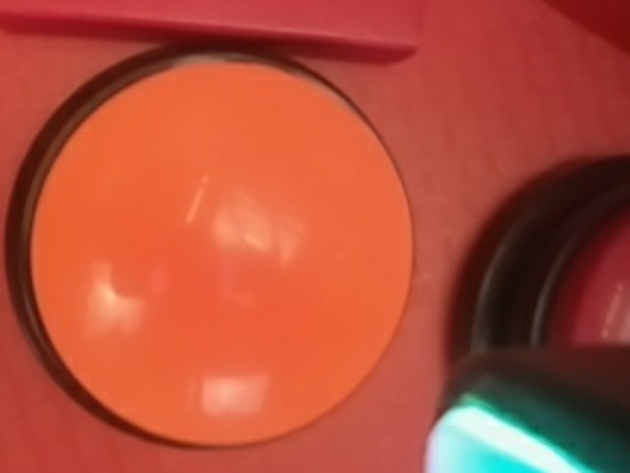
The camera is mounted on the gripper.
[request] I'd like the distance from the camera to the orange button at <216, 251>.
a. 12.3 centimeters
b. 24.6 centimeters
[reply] a
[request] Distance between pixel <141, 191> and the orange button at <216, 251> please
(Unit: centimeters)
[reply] 1.7 centimeters.
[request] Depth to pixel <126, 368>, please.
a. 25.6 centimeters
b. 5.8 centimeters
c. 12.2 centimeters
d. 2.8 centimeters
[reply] c
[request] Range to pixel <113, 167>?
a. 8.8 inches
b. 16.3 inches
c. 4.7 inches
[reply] c
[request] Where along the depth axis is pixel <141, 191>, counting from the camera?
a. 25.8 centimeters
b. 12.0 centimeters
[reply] b
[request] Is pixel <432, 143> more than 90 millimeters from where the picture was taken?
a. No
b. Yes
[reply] b
